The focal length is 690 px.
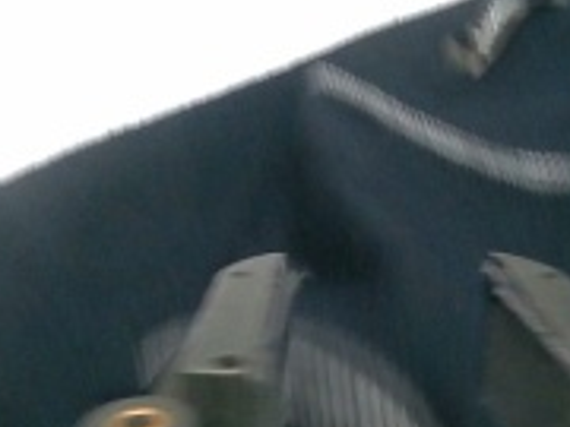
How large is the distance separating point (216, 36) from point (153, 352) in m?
0.145

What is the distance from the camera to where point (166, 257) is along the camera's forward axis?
192mm

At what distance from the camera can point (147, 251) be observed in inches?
7.55

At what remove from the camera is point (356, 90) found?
0.241 metres

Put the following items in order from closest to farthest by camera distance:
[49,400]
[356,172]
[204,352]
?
[204,352]
[49,400]
[356,172]

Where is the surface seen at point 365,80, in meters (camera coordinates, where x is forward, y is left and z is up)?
(0.246, -0.029, 0.046)

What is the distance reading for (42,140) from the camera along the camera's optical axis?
0.227 meters

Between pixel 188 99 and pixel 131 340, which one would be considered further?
pixel 188 99

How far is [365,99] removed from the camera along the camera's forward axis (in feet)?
0.781

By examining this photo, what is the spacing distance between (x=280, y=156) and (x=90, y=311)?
0.077 meters

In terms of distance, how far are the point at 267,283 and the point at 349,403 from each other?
0.060m

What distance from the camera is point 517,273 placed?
10.6 centimetres

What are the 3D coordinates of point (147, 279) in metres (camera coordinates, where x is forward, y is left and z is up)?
(0.187, 0.037, -0.018)

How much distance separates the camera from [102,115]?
23.7cm

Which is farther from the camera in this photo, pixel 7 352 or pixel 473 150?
pixel 473 150

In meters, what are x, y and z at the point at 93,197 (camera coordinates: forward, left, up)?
(0.199, 0.054, 0.004)

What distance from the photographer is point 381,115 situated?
0.234 m

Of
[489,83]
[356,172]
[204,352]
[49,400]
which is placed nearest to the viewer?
[204,352]

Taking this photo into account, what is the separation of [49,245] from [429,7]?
19.7 centimetres

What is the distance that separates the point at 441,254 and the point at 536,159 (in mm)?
61

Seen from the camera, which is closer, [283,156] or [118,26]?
[283,156]

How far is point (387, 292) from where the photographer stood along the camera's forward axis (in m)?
0.177

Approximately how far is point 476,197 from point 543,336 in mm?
132
